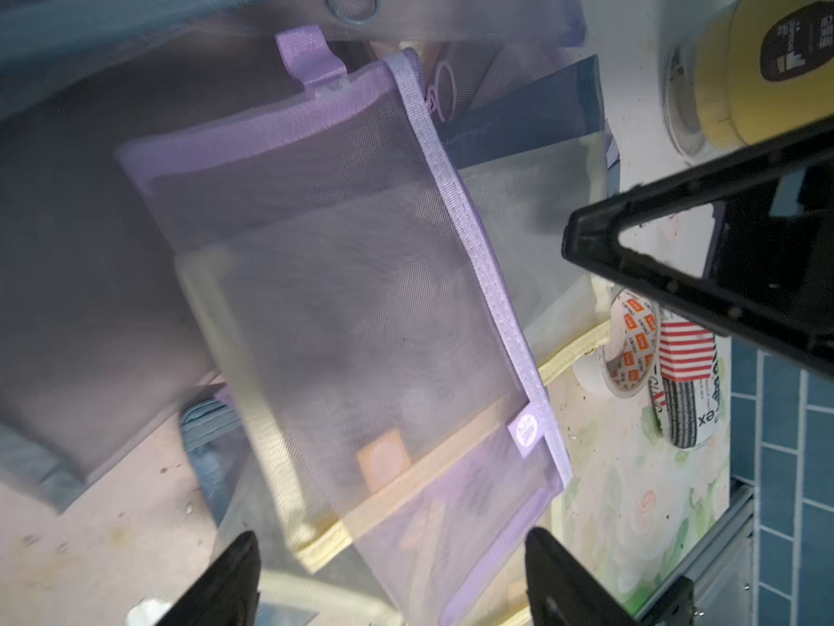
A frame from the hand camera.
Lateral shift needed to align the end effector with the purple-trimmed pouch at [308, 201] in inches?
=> 1.2in to the left
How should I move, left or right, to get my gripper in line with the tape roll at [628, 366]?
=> right
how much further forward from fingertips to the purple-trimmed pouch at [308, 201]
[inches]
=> ~2.7in
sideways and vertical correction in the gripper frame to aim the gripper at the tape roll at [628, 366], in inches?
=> 8.0in to the right and 3.1in down
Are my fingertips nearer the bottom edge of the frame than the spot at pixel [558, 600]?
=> no
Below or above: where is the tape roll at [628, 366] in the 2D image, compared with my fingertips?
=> above
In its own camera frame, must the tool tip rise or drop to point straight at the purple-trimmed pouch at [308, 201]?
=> up
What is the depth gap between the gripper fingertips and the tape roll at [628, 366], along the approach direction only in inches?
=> ~7.7in
